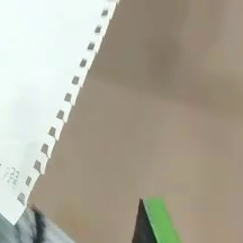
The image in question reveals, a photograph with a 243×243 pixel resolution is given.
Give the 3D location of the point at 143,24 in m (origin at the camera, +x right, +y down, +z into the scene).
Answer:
(0.022, -0.088, 0.370)

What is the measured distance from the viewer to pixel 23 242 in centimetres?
76.4

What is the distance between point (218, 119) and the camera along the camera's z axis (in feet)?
1.15

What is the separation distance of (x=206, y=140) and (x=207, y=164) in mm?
22

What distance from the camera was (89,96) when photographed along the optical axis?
16.57 inches

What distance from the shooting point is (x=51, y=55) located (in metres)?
0.23

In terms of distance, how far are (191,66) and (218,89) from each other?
0.101ft

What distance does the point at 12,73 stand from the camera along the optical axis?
240 mm

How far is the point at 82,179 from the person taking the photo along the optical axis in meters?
0.45

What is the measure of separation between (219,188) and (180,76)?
105 mm

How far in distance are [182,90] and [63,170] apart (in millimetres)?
177

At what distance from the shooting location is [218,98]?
34.5cm

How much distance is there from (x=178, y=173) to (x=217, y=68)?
105 millimetres

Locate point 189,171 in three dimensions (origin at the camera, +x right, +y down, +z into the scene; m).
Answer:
(0.064, 0.046, 0.374)

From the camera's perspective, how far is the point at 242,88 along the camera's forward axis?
33.1cm

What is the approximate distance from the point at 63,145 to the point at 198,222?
17.4 cm

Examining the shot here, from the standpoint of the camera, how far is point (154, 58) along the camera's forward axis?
0.37 meters

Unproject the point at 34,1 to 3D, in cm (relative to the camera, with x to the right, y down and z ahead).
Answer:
(-5.2, -7.3, 23.7)
